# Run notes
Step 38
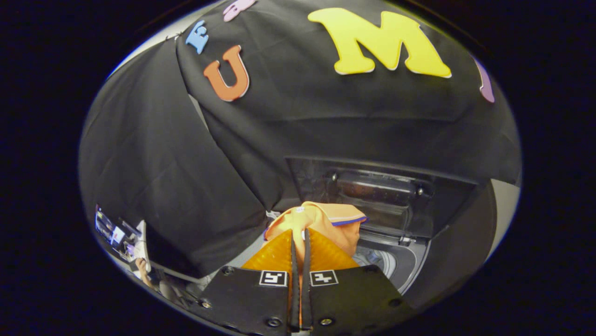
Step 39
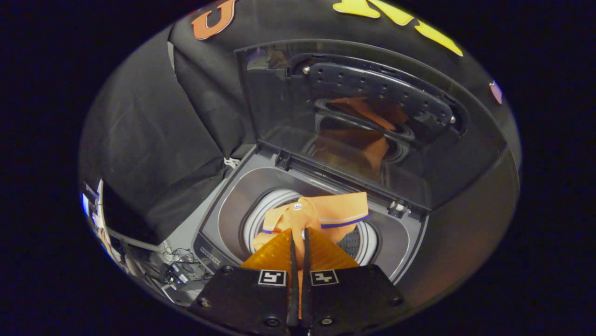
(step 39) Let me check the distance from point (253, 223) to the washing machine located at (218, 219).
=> approx 3.1 in
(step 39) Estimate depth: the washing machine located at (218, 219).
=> 8.0 in from the camera.
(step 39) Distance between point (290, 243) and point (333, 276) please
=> My estimate is 2.2 in.
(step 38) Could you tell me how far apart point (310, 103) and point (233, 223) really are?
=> Looks like 38.0 in.
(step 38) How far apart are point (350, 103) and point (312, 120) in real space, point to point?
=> Roughly 6.5 in.
